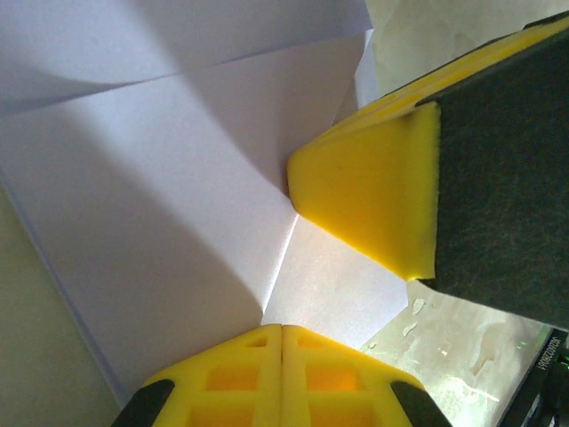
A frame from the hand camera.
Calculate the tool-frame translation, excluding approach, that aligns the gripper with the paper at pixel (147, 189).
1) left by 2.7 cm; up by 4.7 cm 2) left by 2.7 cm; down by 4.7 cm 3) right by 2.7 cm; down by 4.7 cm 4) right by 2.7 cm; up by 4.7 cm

1

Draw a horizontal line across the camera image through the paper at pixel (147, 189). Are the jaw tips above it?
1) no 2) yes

1

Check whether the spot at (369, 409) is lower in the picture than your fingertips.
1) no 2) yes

2

